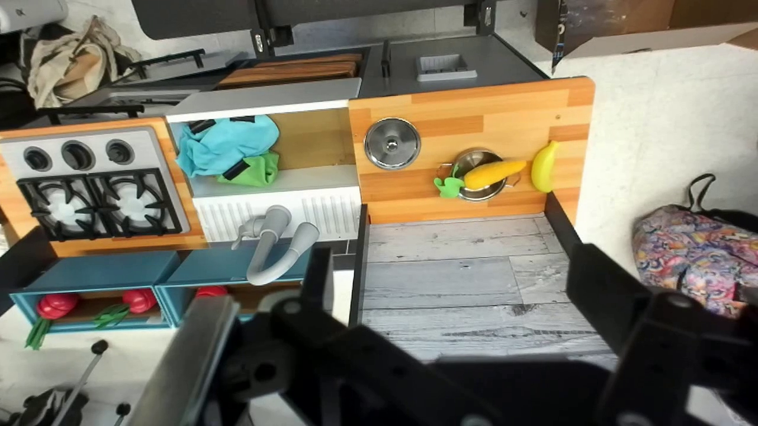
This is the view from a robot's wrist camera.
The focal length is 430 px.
How wide is the round metal lid located at column 393, row 139, so I know how far to open the claw? Tell me briefly. Roughly 97 mm.
